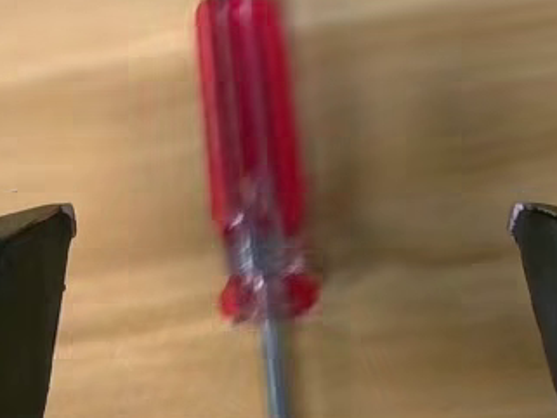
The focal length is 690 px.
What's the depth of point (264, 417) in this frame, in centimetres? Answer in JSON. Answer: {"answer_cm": 15.9}
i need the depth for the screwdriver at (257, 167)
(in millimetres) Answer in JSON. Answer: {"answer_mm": 157}
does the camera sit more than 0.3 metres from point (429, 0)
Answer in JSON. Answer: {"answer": false}
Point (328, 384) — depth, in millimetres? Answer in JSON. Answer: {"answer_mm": 159}
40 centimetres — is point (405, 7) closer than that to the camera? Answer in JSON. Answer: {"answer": true}
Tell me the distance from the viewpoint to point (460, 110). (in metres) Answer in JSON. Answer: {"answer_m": 0.172}
